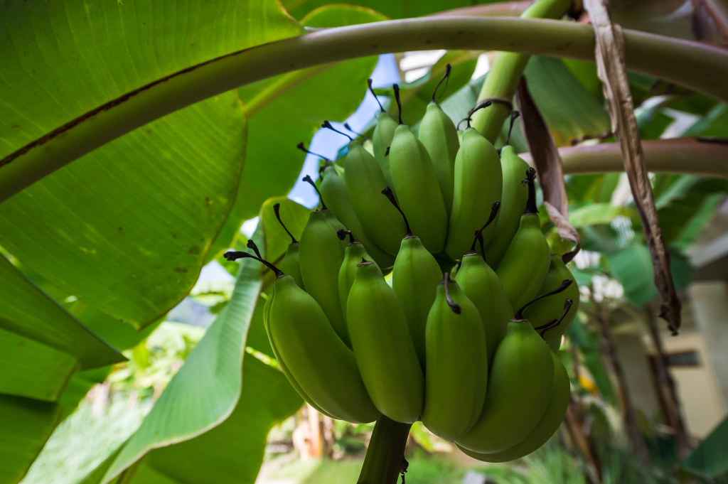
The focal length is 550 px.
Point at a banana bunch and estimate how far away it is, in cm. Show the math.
Location: (429, 291)
Endpoints: (327, 121), (505, 459)
Apparent size = √((505 − 327)² + (459 − 121)²) = 382 px
True size ≈ 23.8 cm
Distance = focal length × true size ÷ apparent size = 550 × 23.8 ÷ 382 = 34.3 cm
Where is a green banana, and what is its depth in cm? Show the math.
Location: (414, 281)
Endpoints: (389, 187), (424, 367)
Apparent size = √((424 − 389)² + (367 − 187)²) = 183 px
True size ≈ 11.3 cm
Distance = focal length × true size ÷ apparent size = 550 × 11.3 ÷ 183 = 34.0 cm
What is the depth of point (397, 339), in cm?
31.1
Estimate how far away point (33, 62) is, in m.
0.402
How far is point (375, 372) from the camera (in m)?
0.312
